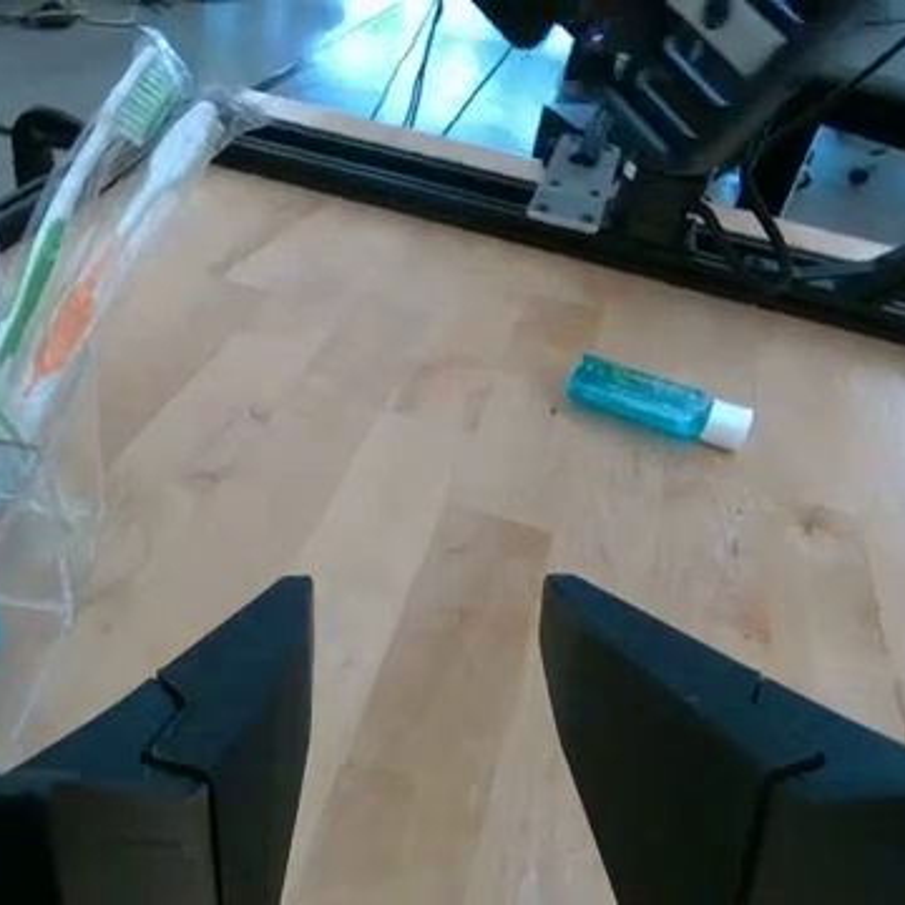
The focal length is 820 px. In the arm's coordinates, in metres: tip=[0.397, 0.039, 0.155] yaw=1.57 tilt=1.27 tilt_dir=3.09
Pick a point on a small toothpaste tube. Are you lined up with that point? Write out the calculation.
Small toothpaste tube: at (619, 390)
Spot straight below the gripper: below the picture
Gap right in the picture ≈ 0.146 m
Gap up in the picture ≈ 0.274 m
Picture right, in the arm's axes = (cos(yaw), sin(yaw)) = (cos(1.57), sin(1.57)) = (0.001, 1.000)
Picture up, in the arm's axes = (-sin(yaw), cos(yaw)) = (-1.000, 0.001)
Move = gap right · picture right + gap up · picture up = 0.146 · (0.001, 1.000) + 0.274 · (-1.000, 0.001) = (-0.274, 0.146) m
New position = tip + move = (0.397, 0.039) + (-0.274, 0.146) = (0.123, 0.185) m
Distance to move = √((-0.274)² + 0.146²) = 0.310 m
Lined up (within 0.02 m)? 0.310 ≥ 0.02, so no
